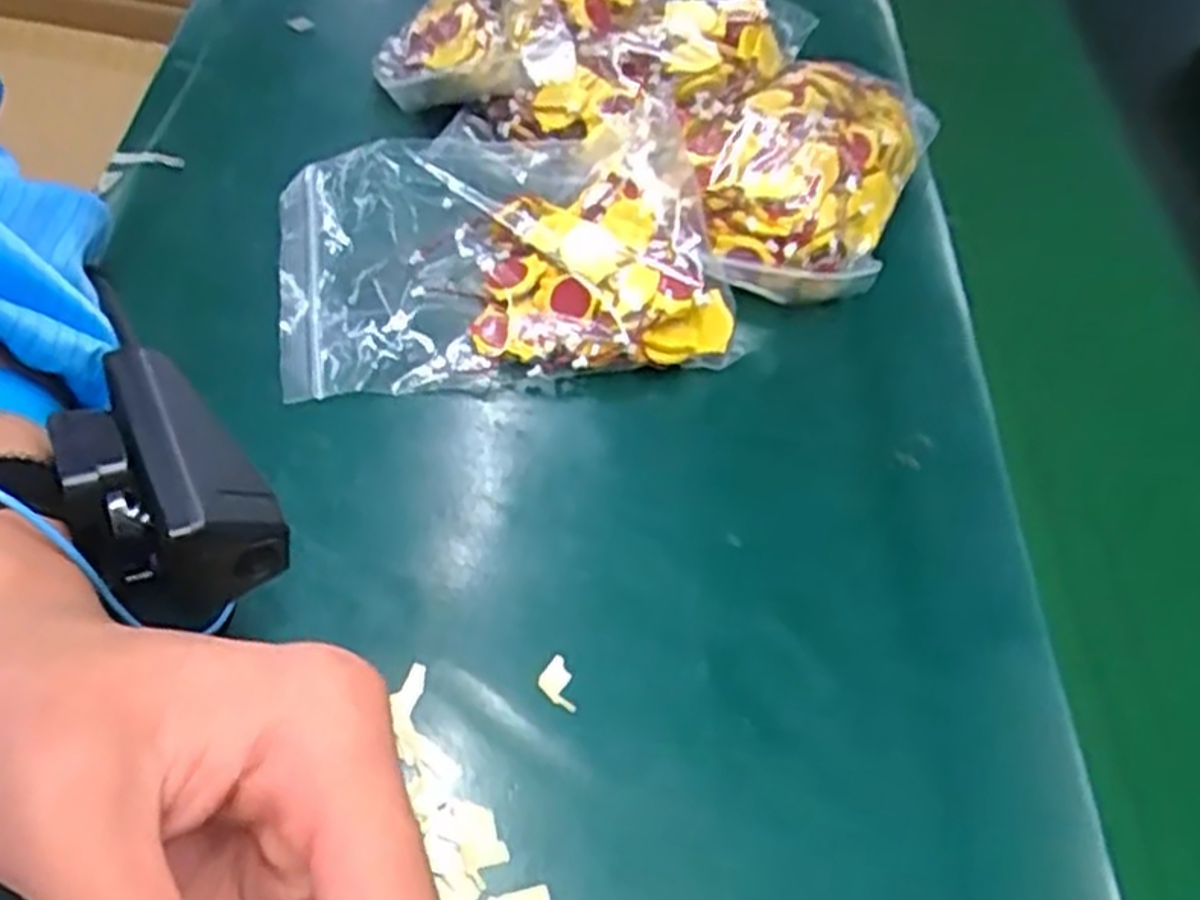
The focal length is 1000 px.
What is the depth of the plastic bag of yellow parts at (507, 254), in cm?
38.4
